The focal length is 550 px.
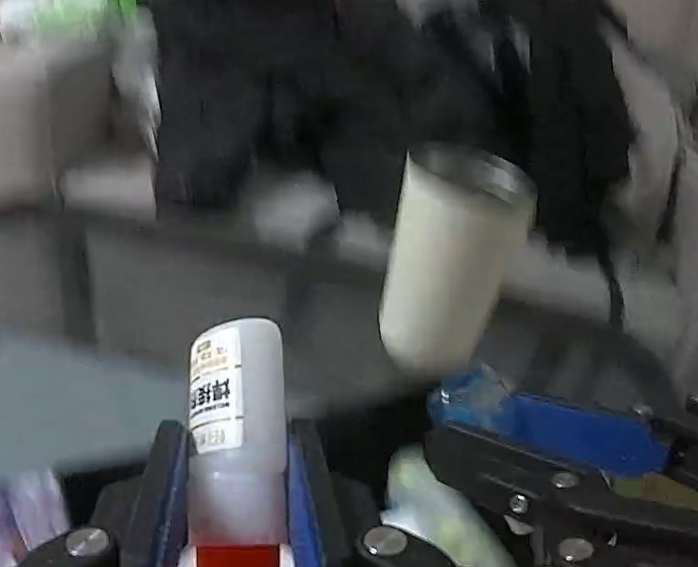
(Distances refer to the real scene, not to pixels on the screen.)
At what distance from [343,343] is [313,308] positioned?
46 mm

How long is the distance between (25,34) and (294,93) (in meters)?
0.645

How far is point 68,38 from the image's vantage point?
724mm

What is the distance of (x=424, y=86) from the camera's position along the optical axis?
75.9cm

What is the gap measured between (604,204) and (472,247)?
1.887 feet

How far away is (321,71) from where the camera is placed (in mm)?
811

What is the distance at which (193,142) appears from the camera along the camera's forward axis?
703 mm

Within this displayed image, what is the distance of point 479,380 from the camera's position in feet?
0.521

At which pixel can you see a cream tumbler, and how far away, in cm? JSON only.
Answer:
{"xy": [451, 258], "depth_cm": 31.8}

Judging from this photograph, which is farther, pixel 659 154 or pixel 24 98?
pixel 659 154

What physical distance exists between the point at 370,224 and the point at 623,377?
0.397m

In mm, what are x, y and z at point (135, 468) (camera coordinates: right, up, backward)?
(-72, -65, -173)

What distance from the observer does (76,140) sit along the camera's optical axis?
0.722 metres

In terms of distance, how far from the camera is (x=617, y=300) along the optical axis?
725mm

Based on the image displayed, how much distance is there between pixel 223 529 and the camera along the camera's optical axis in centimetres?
10.2

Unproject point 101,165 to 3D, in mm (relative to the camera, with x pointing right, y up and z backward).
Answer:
(-367, 183, -756)

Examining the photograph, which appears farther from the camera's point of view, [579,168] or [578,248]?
[578,248]

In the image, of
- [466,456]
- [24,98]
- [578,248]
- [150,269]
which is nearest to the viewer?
[466,456]
